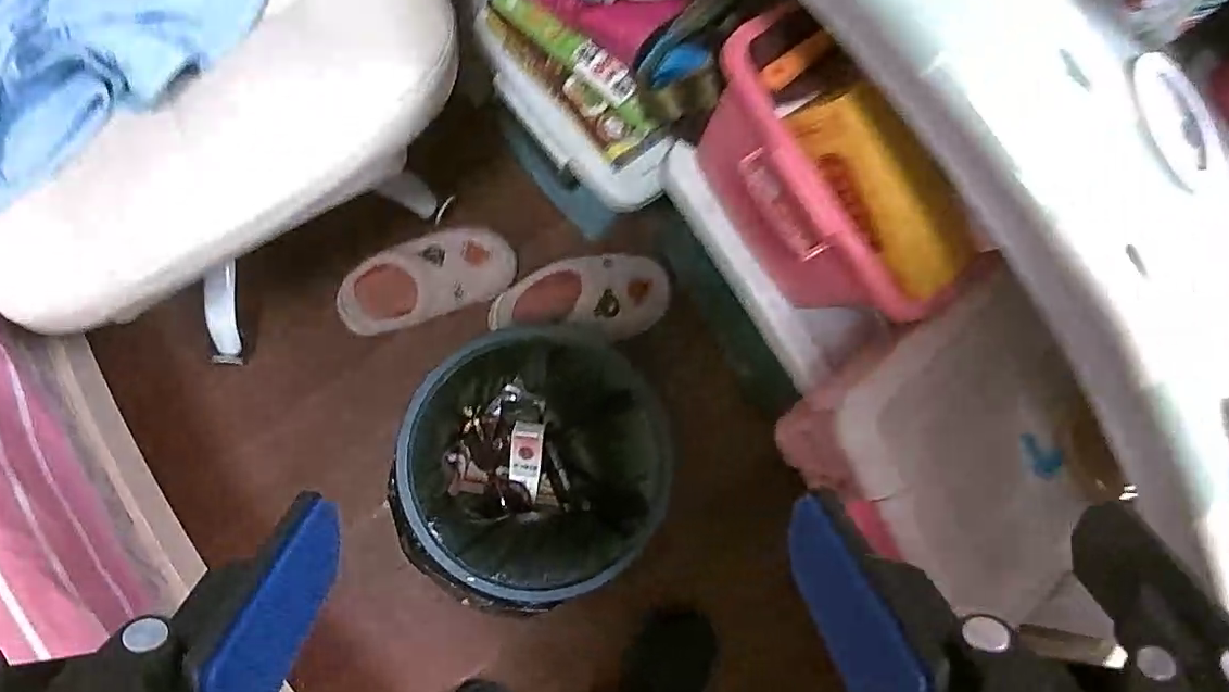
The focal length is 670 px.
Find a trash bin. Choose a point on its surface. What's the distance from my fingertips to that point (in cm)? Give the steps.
Where the fingertips would meet: at (562, 496), depth ≈ 13.1 cm
Trash bin: at (528, 557), depth ≈ 64.8 cm
Forward = object depth - fingertip depth = 64.8 - 13.1 = 51.7 cm
Right of the fingertips ≈ -3.6 cm
Down from the fingertips ≈ 20.4 cm
Distance = sqrt(forward^2 + right^2 + down^2) = sqrt(51.7^2 + (-3.6)^2 + 20.4^2) = 55.7 cm
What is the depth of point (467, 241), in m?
0.93
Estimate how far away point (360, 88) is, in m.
0.50
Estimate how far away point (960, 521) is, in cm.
42.9
